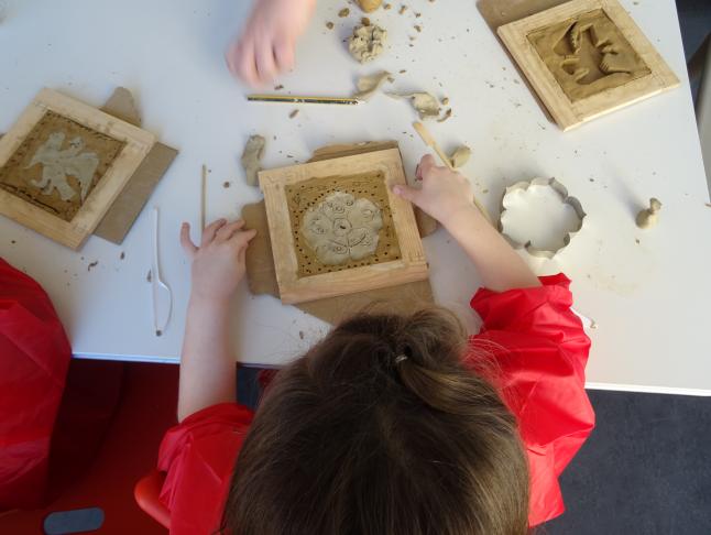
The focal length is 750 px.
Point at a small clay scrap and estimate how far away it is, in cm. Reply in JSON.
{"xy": [420, 104], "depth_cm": 108.7}
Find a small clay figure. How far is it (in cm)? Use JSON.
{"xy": [252, 157], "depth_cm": 106.1}
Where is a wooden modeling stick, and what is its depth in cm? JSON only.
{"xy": [446, 162], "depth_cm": 105.9}
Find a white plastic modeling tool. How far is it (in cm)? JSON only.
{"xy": [159, 285], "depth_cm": 100.6}
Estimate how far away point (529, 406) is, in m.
0.922
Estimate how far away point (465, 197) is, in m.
1.013
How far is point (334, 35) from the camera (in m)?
1.139
